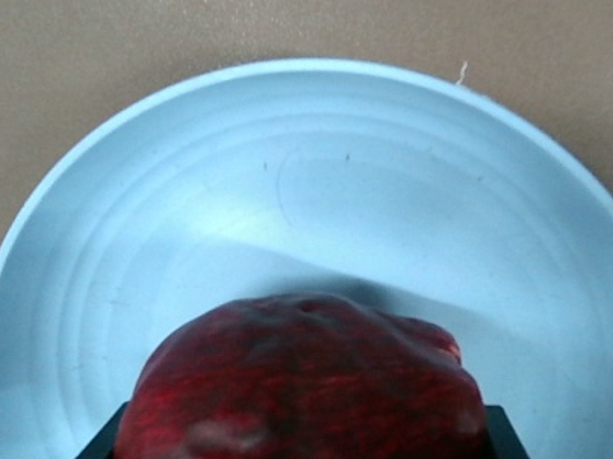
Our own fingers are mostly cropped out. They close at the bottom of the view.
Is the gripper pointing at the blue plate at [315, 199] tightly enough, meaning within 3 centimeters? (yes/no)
no
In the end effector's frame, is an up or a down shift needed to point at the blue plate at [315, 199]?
up
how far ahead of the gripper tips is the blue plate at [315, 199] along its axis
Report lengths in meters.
0.013 meters
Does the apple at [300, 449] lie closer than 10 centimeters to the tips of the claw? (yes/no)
yes
